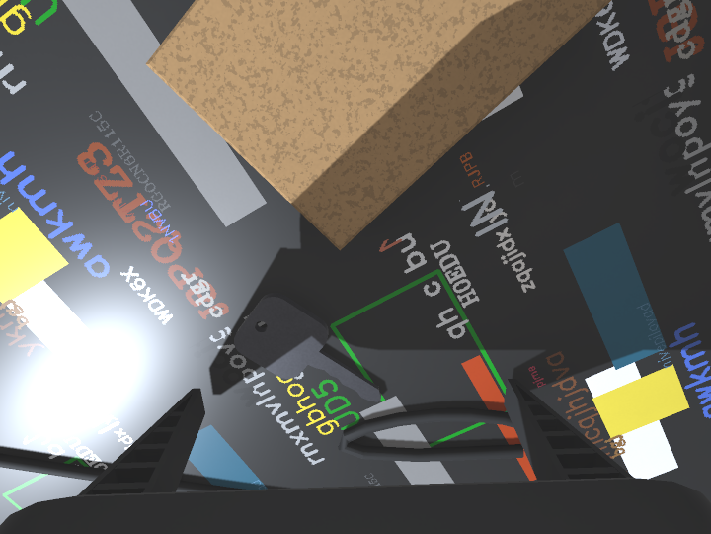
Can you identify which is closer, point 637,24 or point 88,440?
point 637,24

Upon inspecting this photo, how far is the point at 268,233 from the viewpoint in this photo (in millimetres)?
136

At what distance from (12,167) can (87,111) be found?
2.9 cm

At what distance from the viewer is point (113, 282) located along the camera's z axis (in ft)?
0.467

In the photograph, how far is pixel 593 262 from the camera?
139 millimetres

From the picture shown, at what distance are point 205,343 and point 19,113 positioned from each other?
0.274ft

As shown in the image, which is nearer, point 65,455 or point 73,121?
point 73,121

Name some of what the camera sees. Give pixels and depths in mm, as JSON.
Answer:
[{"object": "key", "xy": [294, 343], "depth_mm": 147}, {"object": "box", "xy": [355, 87], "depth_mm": 99}]

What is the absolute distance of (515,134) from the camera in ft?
0.409

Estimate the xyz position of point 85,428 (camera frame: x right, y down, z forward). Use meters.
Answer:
(-0.098, 0.059, 0.164)

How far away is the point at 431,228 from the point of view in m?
0.135

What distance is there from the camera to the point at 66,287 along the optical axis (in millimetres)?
143

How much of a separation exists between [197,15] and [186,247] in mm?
66

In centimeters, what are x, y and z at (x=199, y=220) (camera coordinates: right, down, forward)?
(-4.6, -1.4, 13.4)

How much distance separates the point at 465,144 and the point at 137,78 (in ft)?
0.294

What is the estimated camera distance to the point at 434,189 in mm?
130

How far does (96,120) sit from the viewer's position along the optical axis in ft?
0.406

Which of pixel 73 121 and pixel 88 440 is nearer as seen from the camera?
pixel 73 121
